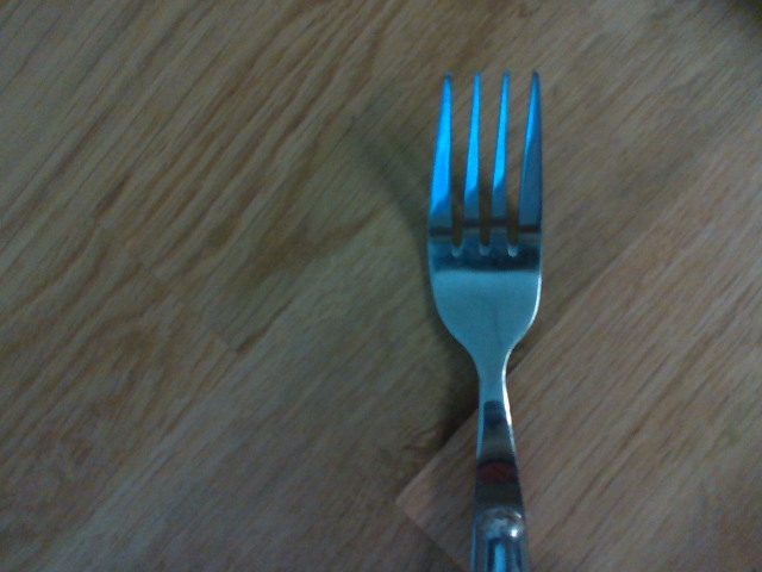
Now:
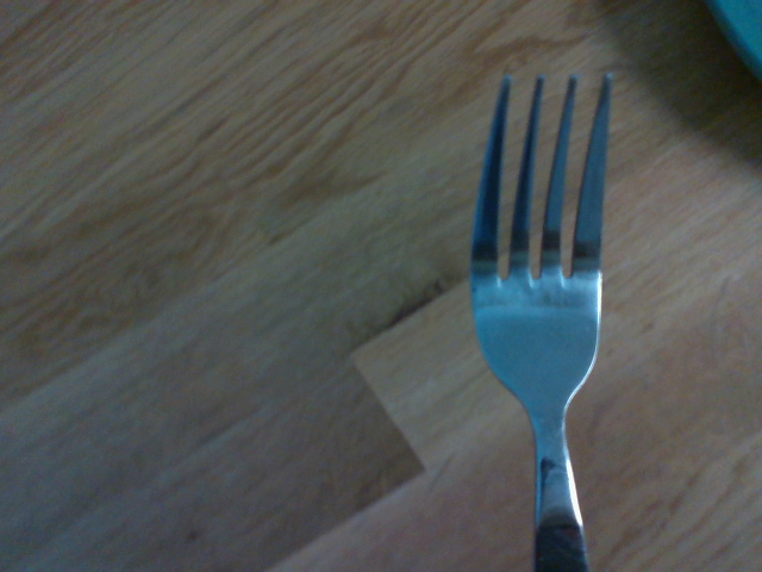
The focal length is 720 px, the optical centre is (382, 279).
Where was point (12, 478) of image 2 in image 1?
out of view
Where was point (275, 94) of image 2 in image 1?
[192, 122]
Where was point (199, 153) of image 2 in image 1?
[100, 236]
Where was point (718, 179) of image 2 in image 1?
out of view
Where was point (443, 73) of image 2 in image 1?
[438, 33]
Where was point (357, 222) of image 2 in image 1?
[359, 289]
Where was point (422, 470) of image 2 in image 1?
out of view
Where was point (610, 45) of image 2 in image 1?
out of view
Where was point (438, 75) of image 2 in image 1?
[432, 39]
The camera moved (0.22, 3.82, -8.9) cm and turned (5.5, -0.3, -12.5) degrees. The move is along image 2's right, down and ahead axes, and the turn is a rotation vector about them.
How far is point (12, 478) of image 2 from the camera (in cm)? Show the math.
Same point in image 1: out of view, so can't triangulate
Depth ≈ 25.3 cm
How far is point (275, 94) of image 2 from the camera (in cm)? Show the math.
Same point in image 1: (192, 122)
Lens distortion: small
Without the rotation = (192, 122) rotated by (-5.5, 0.3, 12.5) degrees = (230, 157)
Parallax in y = 157 - 94 = 63 px
Pixels from centre = 157 - 279 = -122 px
Depth = (focal length * move down - pixels from centre * move ahead) / parallax = (720 * 3.82 - (-122) * (-8.9)) / 63 = (2750.4 - 1085.8) / 63 = 1664.6 / 63 = 26.4 cm
